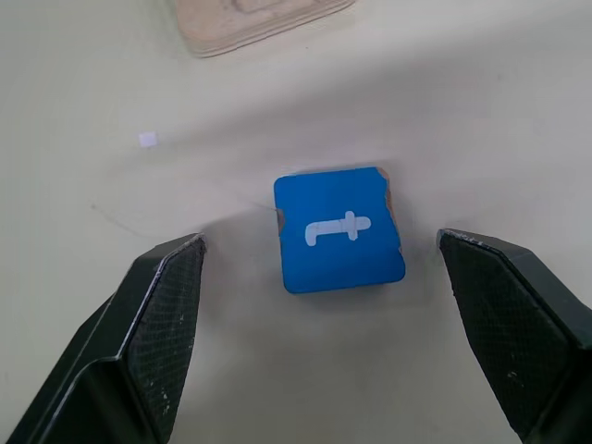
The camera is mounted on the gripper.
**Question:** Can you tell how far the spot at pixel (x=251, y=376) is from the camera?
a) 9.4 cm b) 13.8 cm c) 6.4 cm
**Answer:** a

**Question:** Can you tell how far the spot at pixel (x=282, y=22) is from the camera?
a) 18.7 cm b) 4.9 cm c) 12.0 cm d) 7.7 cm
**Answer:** c

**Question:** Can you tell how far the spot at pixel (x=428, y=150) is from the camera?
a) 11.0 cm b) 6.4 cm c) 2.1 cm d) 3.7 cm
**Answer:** a

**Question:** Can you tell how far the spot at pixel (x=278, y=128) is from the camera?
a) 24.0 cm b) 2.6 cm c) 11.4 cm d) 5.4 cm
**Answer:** c

